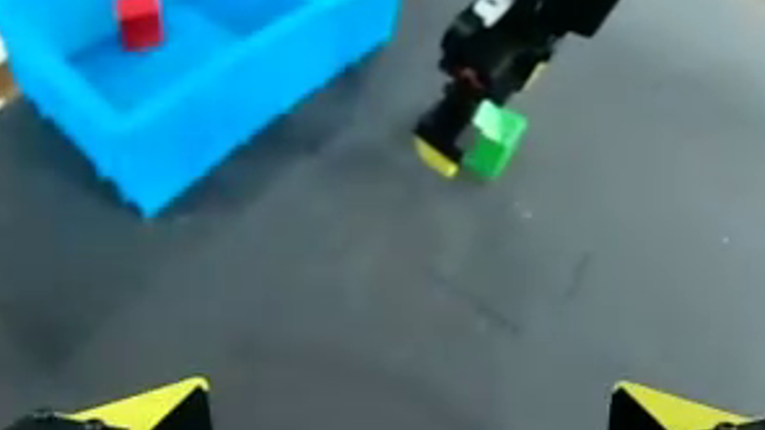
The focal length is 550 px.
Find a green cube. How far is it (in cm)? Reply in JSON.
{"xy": [499, 125], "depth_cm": 31.0}
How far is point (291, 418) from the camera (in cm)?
21.1
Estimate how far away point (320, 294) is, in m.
0.252
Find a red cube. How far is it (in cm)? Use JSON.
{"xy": [141, 6], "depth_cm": 31.4}
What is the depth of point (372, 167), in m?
0.309
